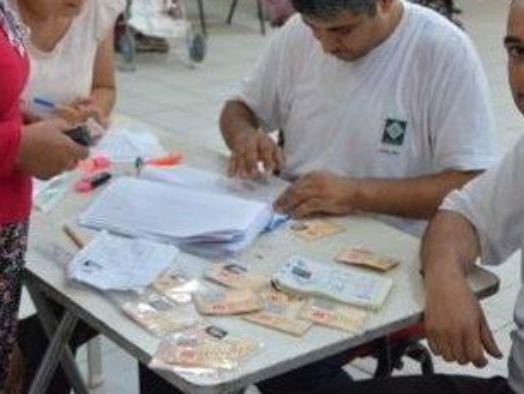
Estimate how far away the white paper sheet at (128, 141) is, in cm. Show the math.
Endpoints: (91, 151), (161, 142)
Real size ≈ 16.7 cm
Size in the image = sqrt((161 - 91)^2 + (151 - 142)^2) = 71 px
Focal length ≈ 1070 px
Distance = focal length * real size / size in the image = 1070 * 16.7 / 71 = 251.7 cm
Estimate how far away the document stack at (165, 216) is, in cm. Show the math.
Endpoints: (91, 201), (262, 231)
Real size ≈ 32.9 cm
Size in the image = sqrt((262 - 91)^2 + (231 - 201)^2) = 174 px
Distance = focal length * real size / size in the image = 1070 * 32.9 / 174 = 202.3 cm
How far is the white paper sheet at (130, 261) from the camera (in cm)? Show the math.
Endpoints: (72, 256), (167, 270)
Real size ≈ 16.5 cm
Size in the image = sqrt((167 - 72)^2 + (270 - 256)^2) = 96 px
Distance = focal length * real size / size in the image = 1070 * 16.5 / 96 = 183.9 cm
